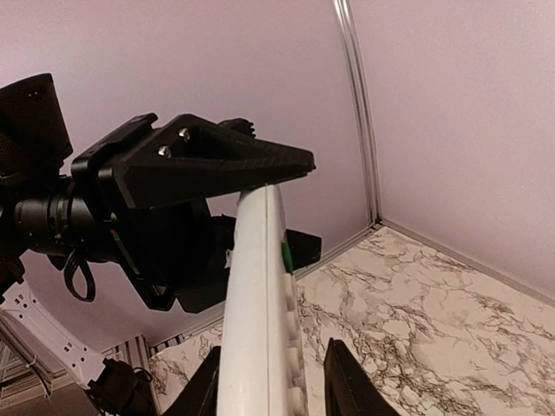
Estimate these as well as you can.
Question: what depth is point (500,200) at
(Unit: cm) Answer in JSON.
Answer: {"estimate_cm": 48.9}

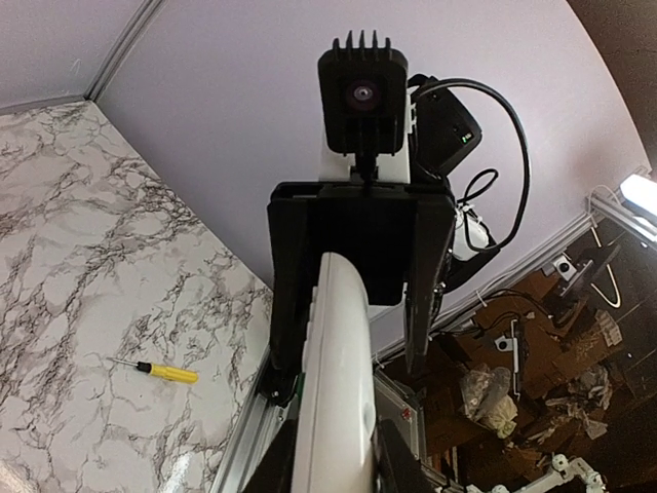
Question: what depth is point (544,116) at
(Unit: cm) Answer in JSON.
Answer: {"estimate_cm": 59.9}

